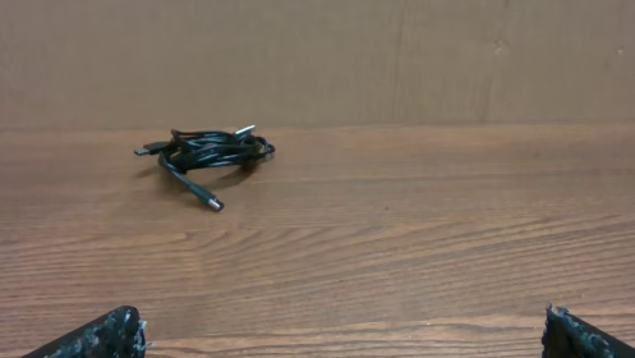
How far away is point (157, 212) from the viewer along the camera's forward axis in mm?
428

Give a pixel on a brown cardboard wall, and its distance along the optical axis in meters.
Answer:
[348,30], 0.559 meters

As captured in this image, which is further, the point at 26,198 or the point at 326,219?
the point at 26,198

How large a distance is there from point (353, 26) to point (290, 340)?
0.420 metres

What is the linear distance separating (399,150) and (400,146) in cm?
1.4

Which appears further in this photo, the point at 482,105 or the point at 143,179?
the point at 482,105

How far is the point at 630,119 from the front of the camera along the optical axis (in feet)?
2.080

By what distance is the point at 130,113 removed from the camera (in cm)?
59.8

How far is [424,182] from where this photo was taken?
47.5cm

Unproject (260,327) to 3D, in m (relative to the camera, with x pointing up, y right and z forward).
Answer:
(-0.107, -0.041, 0.300)

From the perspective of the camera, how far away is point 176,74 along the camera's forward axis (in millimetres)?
576

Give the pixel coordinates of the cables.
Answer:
(205,155)

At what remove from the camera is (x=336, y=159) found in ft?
1.721

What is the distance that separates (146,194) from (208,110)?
18.6 cm

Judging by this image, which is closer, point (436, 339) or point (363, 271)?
point (436, 339)

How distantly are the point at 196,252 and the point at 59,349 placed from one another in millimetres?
309

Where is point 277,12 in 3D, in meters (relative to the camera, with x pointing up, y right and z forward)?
(0.216, -0.051, 0.546)

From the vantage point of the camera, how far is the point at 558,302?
0.312 metres

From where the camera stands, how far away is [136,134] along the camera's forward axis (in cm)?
59.5
